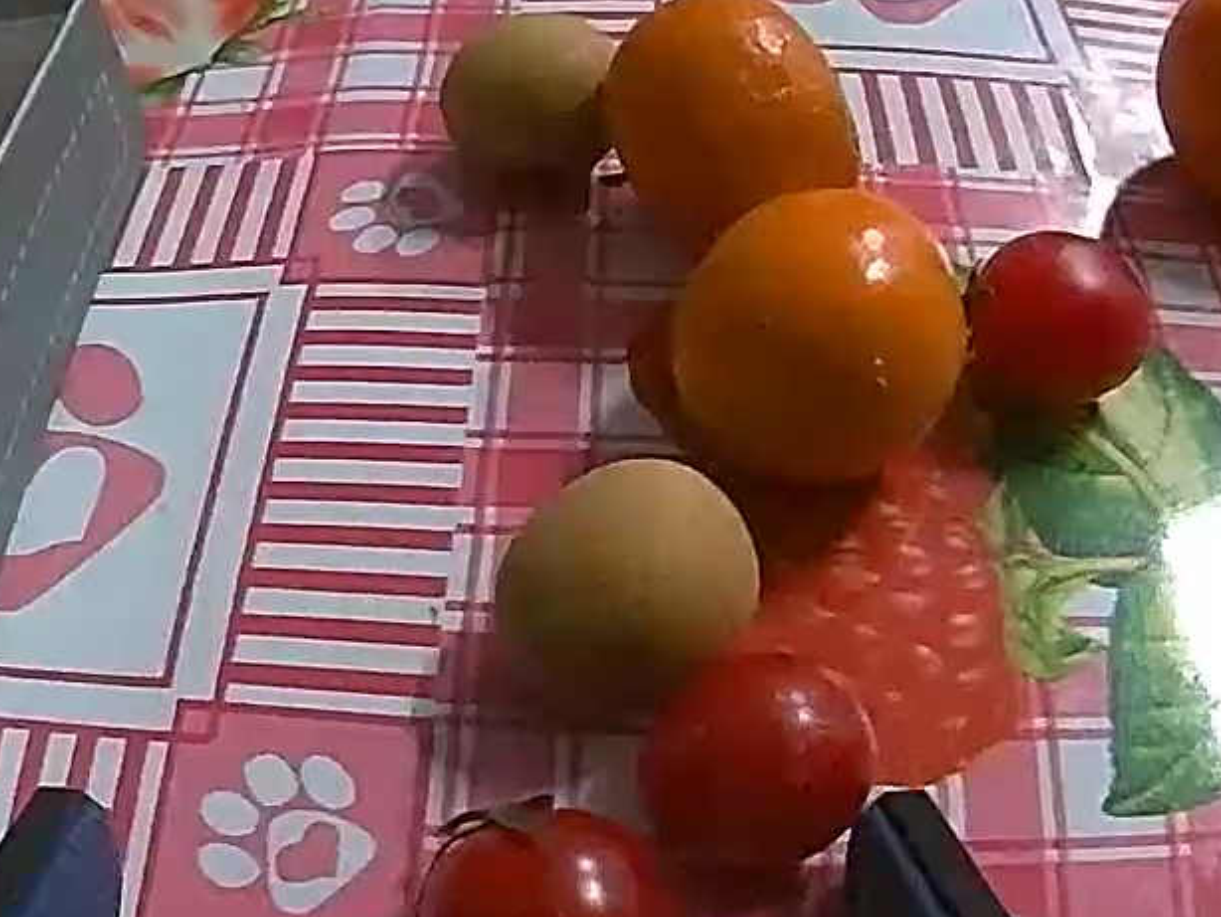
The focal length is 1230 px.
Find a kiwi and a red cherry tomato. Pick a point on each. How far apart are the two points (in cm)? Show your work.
Kiwi: at (635, 571), depth ≈ 12.0 cm
Red cherry tomato: at (545, 914), depth ≈ 10.3 cm
Offset in the image plane ≈ 3.1 cm
Depth offset = 12.0 - 10.3 = 1.7 cm
Straight-line distance = √(offset in the image plane² + depth offset²) = √(3.1² + 1.7²) = 3.5 cm
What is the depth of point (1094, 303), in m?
0.138
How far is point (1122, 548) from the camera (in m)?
0.138
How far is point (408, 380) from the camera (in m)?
0.163
